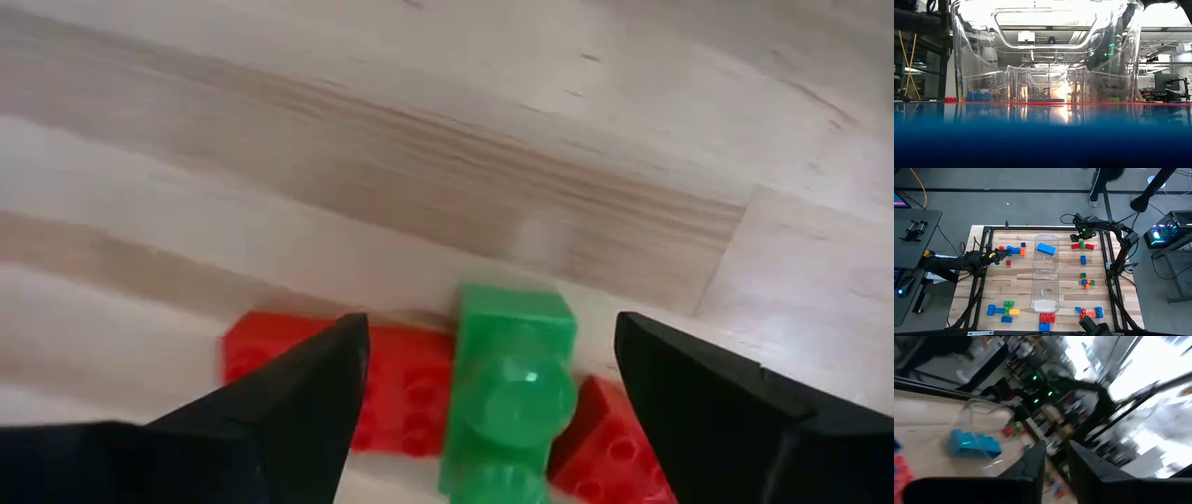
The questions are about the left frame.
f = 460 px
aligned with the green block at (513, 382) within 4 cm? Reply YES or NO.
YES

